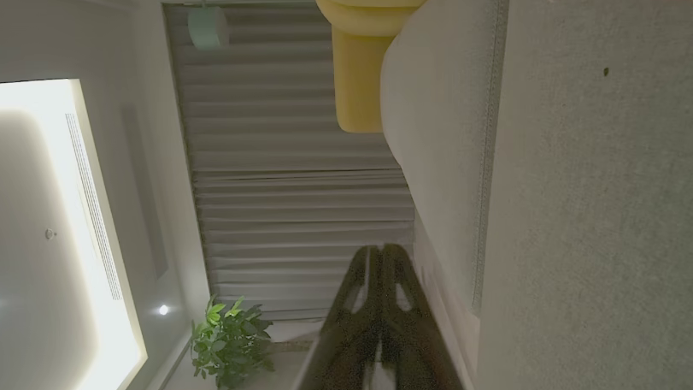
What is the distance between the camera and the spot at pixel column 143, row 231? Tell me briefly.

Close to 12.0 ft.

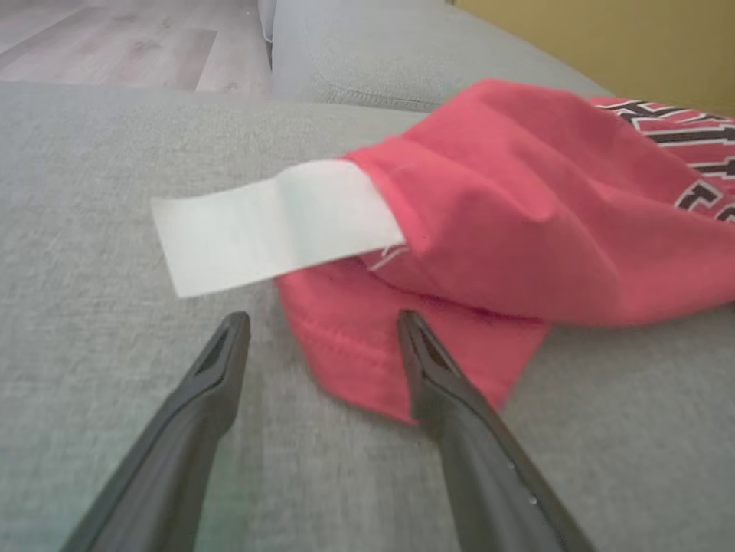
What is the distance between the camera and the red hem at column 352, row 345? Tell me briefly.

Close to 0.3 ft.

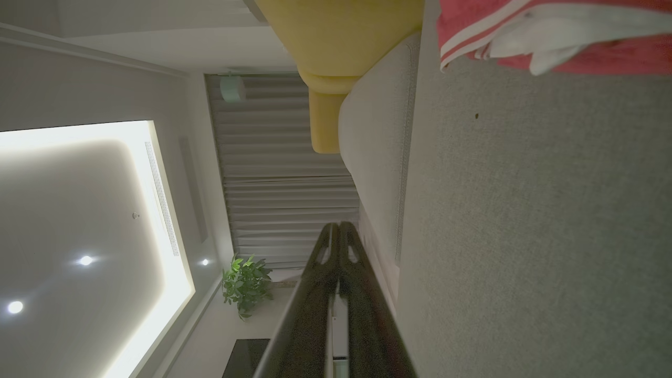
What is the distance between the camera and the spot at pixel column 432, row 121? Tell me briefly.

Close to 0.9 ft.

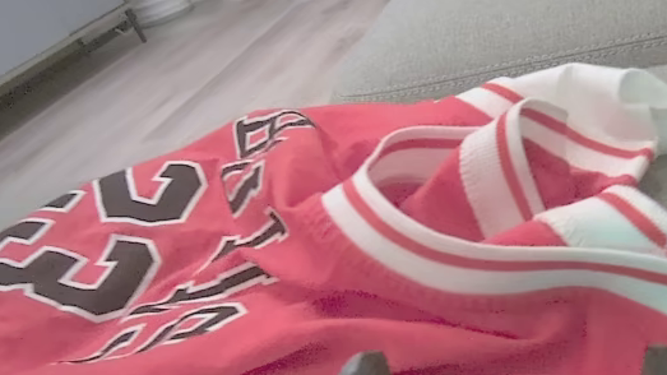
What is the distance between the camera and the spot at pixel column 228, row 79? Tell me briefly.

Close to 7.1 ft.

